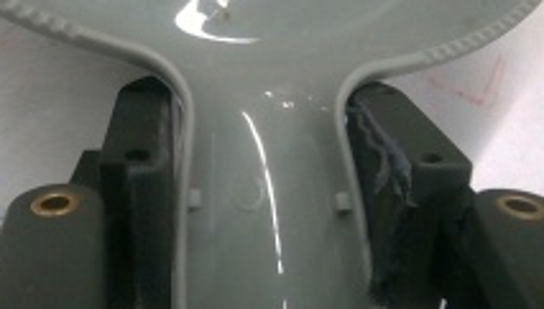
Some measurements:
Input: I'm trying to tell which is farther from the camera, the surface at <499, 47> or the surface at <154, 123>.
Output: surface at <499, 47>
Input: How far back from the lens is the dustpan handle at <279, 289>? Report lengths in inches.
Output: 3.2
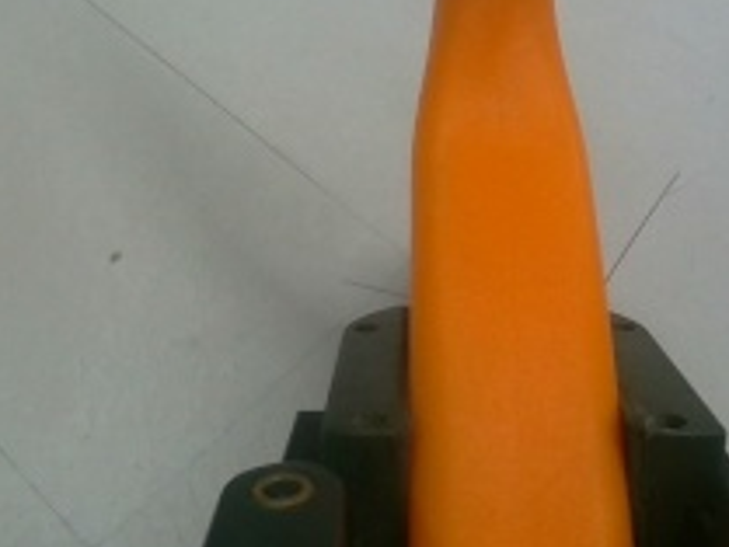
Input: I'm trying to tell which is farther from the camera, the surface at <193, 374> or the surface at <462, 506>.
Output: surface at <193, 374>
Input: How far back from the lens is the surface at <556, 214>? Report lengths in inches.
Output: 3.7
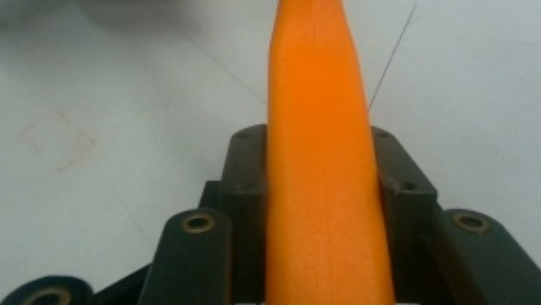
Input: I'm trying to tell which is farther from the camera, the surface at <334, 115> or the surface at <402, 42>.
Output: surface at <402, 42>
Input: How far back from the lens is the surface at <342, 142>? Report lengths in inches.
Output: 3.4
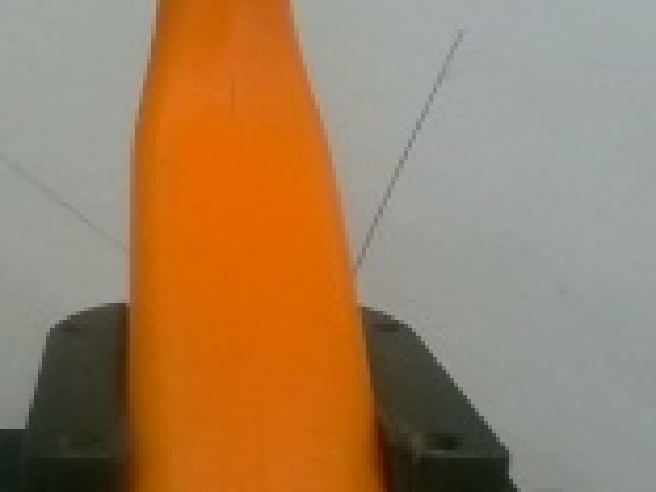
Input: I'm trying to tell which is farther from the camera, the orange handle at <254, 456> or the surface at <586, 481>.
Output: surface at <586, 481>
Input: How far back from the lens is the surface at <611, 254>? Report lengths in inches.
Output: 9.3
